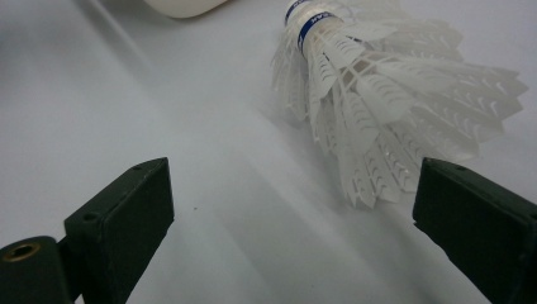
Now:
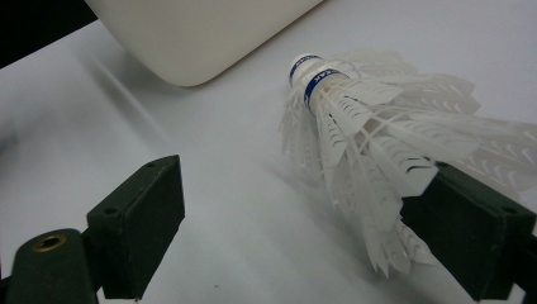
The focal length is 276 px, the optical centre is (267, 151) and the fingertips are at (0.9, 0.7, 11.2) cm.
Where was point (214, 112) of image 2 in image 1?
[205, 47]
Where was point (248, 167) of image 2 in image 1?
[236, 105]
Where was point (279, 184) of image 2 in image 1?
[264, 123]
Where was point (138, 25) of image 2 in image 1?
out of view
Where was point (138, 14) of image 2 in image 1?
out of view
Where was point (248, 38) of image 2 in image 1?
out of view
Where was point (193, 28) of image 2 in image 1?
out of view
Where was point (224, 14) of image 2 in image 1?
out of view
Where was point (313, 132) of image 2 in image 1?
[302, 76]
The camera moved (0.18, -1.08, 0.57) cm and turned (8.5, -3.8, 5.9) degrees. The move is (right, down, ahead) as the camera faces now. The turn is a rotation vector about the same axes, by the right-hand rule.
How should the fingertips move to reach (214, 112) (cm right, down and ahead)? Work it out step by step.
Match in image 1: (205, 47)
Lens distortion: small
Without the rotation = (205, 47) rotated by (-8.5, 3.8, -5.9) degrees = (218, 98)
Shift in y = 98 − 112 = -14 px
Pixels from centre = 98 − 151 = -53 px
Depth = (focal length × move down − pixels from centre × move ahead) ÷ shift = (276 × (-1.08) − (-53) × 0.57) ÷ (-14) = (-298.08 − (-30.21)) ÷ (-14) = -267.87 ÷ (-14) = 19.1 cm
Right of the camera = (x − centre x) × depth ÷ focal length = (214 − 267) × 19.1 ÷ 276 = -3.7 cm
Down from the camera = (y − centre y) × depth ÷ focal length = (112 − 151) × 19.1 ÷ 276 = -2.7 cm
From the fingertips = (right, down, depth) − fingertips = (-3.7, -2.7, 19.1) − (0.9, 0.7, 11.2) = (-4.6, -3.4, 7.9) cm
Would the fingertips close on that exact spot? no
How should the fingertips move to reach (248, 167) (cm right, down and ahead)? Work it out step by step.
Match in image 1: (236, 105)
Lens distortion: small
Without the rotation = (236, 105) rotated by (-8.5, 3.8, -5.9) degrees = (252, 149)
Shift in y = 149 − 167 = -18 px
Pixels from centre = 149 − 151 = -2 px
Depth = (focal length × move down − pixels from centre × move ahead) ÷ shift = (276 × (-1.08) − (-2) × 0.57) ÷ (-18) = (-298.08 − (-1.14)) ÷ (-18) = -296.94 ÷ (-18) = 16.5 cm
Right of the camera = (x − centre x) × depth ÷ focal length = (248 − 267) × 16.5 ÷ 276 = -1.1 cm
Down from the camera = (y − centre y) × depth ÷ focal length = (167 − 151) × 16.5 ÷ 276 = 1.0 cm
From the fingertips = (right, down, depth) − fingertips = (-1.1, 1.0, 16.5) − (0.9, 0.7, 11.2) = (-2.0, 0.3, 5.3) cm
Would the fingertips close on that exact spot? no
